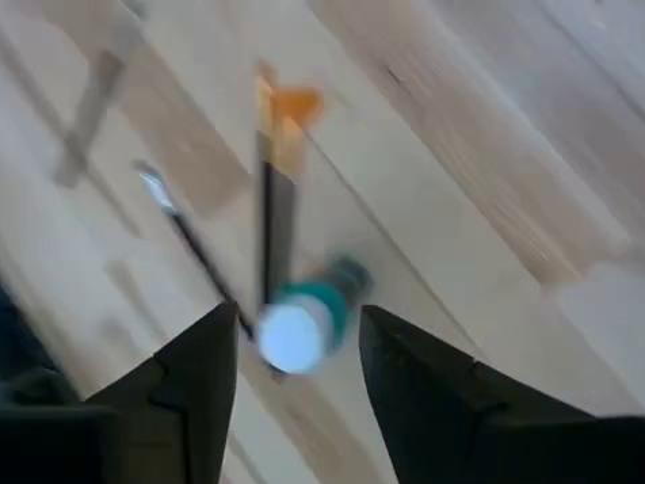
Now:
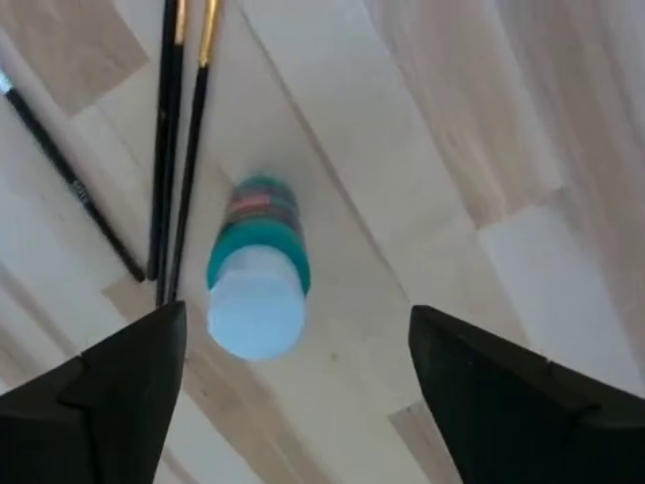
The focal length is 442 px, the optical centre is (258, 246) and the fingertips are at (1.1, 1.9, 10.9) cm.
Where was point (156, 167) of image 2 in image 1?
[263, 252]
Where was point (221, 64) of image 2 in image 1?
[306, 185]
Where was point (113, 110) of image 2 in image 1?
[234, 220]
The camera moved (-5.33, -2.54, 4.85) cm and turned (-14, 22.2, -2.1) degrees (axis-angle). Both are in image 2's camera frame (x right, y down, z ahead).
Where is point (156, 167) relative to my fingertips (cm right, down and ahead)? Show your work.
Match in image 1: (263, 252)
Lens distortion: small
With the camera's turn undone = (263, 252) rotated by (14, -22.2, 2.1) degrees = (82, 134)
Shift in x = 82 - 156 = -74 px
Pixels from centre = 82 - 258 = -176 px
Depth = (focal length × move right - pixels from centre × move ahead) / shift = (442 × (-5.33) - (-176) × 4.85) / (-74) = (-2355.86 - (-853.6)) / (-74) = -1502.26 / (-74) = 20.3 cm
Right of the camera = (x - centre x) × depth / focal length = (156 - 258) × 20.3 / 442 = -4.7 cm
Down from the camera = (y - centre y) × depth / focal length = (167 - 246) × 20.3 / 442 = -3.6 cm
From the fingertips = (right, down, depth) - fingertips = (-4.7, -3.6, 20.3) - (1.1, 1.9, 10.9) = (-5.8, -5.5, 9.4) cm
Would closing now pinch that exact spot? no
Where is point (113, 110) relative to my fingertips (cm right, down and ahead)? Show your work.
Match in image 1: (234, 220)
Lens distortion: small
With the camera's turn undone = (234, 220) rotated by (14, -22.2, 2.1) degrees = (45, 93)
Shift in x = 45 - 113 = -68 px
Pixels from centre = 45 - 258 = -213 px
Depth = (focal length × move right - pixels from centre × move ahead) / shift = (442 × (-5.33) - (-213) × 4.85) / (-68) = (-2355.86 - (-1033.05)) / (-68) = -1322.81 / (-68) = 19.5 cm
Right of the camera = (x - centre x) × depth / focal length = (113 - 258) × 19.5 / 442 = -6.4 cm
Down from the camera = (y - centre y) × depth / focal length = (110 - 246) × 19.5 / 442 = -6.0 cm
From the fingertips = (right, down, depth) - fingertips = (-6.4, -6.0, 19.5) - (1.1, 1.9, 10.9) = (-7.5, -7.9, 8.6) cm
Would closing now pinch that exact spot? no
